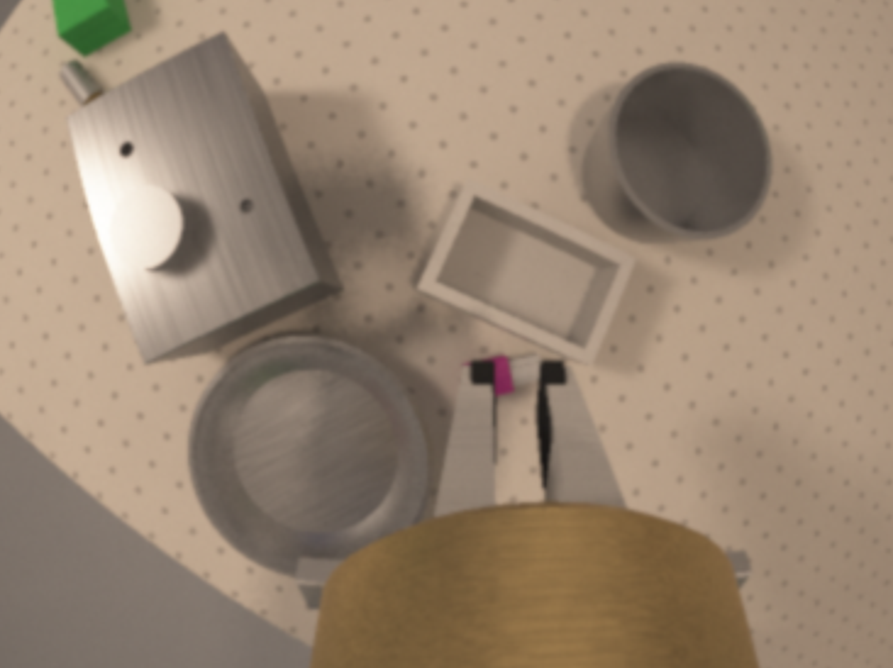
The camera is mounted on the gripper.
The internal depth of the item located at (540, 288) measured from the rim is 0.029 m.
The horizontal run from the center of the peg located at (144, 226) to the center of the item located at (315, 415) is 0.109 m.
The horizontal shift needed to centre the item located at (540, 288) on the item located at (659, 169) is 0.085 m.
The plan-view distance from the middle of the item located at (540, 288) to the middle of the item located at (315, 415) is 0.129 m.
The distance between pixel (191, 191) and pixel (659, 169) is 0.219 m.
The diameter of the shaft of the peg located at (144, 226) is 0.030 m.
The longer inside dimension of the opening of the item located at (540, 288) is 0.070 m.
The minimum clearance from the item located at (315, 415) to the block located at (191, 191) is 0.008 m.
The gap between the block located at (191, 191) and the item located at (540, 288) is 0.034 m.
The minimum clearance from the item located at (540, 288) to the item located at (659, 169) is 0.012 m.
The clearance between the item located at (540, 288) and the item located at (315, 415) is 0.035 m.
